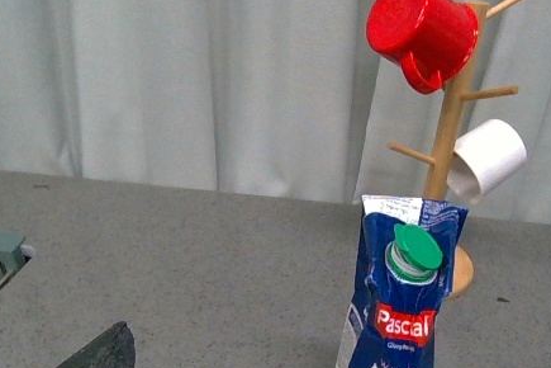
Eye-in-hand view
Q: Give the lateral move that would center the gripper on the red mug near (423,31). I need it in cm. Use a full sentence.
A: The left-right offset of the red mug near (423,31) with respect to the end effector is 9.2 cm to the right.
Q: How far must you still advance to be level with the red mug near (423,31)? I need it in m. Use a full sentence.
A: Projected onto the approach axis, the distance from the fingertips to the red mug near (423,31) comes to 0.352 m.
